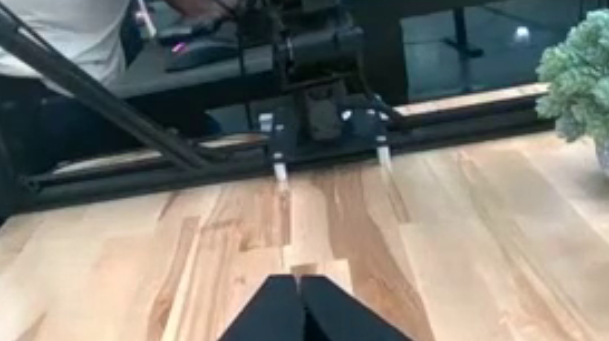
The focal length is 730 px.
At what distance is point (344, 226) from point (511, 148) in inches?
8.26

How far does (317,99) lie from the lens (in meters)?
0.745

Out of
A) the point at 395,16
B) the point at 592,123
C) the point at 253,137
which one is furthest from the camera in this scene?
the point at 395,16

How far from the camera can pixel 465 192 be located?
2.059ft

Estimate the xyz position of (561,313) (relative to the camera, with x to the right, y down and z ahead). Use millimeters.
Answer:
(148, 84, 438)

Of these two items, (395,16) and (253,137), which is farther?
(395,16)

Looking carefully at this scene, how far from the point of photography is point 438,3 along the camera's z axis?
1.034 meters

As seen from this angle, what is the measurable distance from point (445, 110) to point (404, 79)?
0.271 m

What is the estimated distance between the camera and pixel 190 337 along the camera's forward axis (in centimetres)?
47.3

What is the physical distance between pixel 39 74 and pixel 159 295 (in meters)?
0.377

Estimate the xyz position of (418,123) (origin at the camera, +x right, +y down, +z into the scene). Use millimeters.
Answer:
(119, -50, 794)

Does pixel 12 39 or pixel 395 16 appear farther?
pixel 395 16

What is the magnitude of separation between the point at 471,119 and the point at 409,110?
0.323ft

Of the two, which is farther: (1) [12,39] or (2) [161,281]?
(1) [12,39]

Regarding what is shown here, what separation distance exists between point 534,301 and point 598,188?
0.180 metres

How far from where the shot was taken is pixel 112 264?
23.85 inches

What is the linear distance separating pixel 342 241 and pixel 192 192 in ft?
0.721

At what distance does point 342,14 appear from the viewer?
72.1 cm

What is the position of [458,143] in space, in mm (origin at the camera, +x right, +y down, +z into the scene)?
(152, -27, 747)

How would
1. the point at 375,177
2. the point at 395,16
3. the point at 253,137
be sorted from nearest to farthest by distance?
the point at 375,177
the point at 253,137
the point at 395,16

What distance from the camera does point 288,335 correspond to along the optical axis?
83 millimetres

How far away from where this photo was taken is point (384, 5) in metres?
1.024

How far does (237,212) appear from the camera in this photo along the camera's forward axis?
666 millimetres
